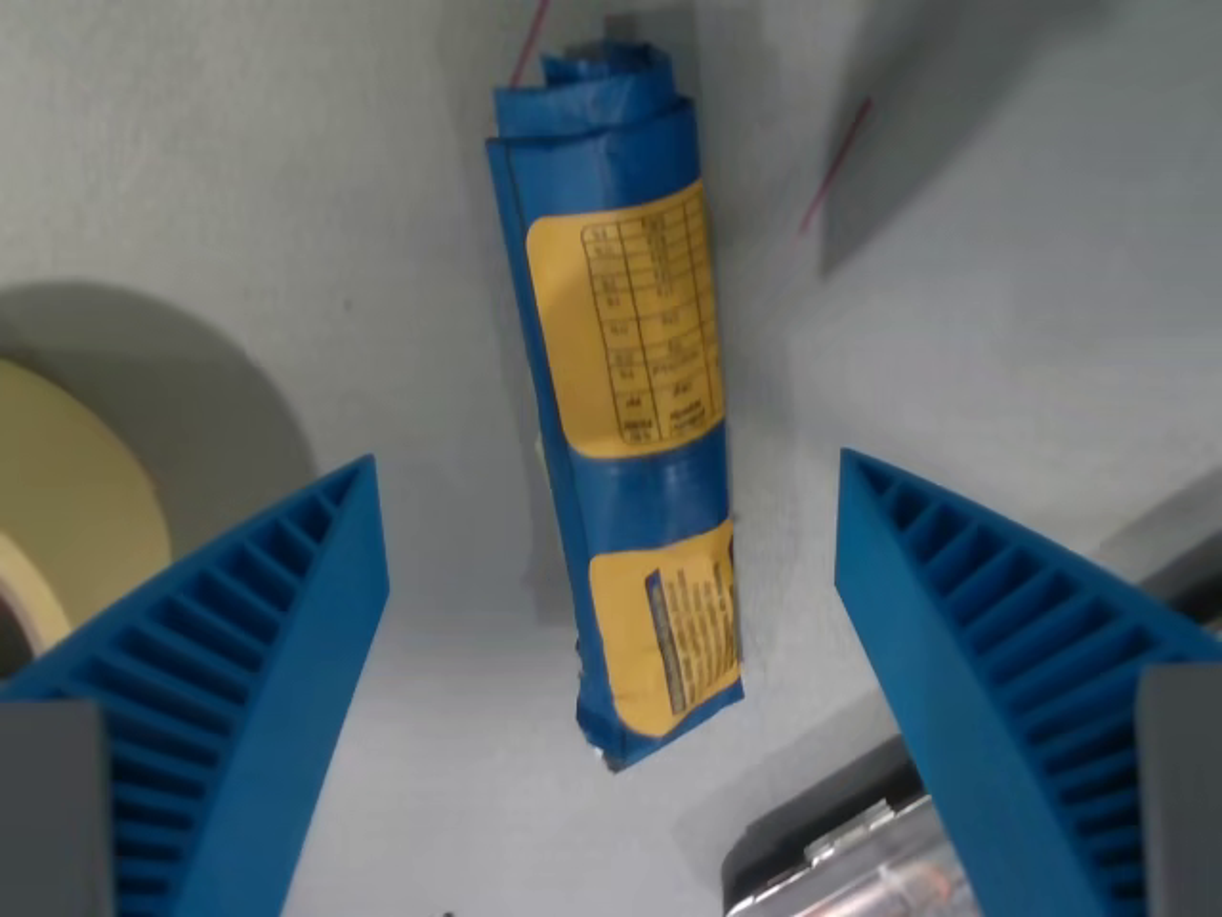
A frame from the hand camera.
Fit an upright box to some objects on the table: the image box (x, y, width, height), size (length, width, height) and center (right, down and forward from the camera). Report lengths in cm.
blue wrapped package: [487, 44, 256, 724]; [14.8, 3.8, 3.0]; [0.5, -0.6, 24.3] cm

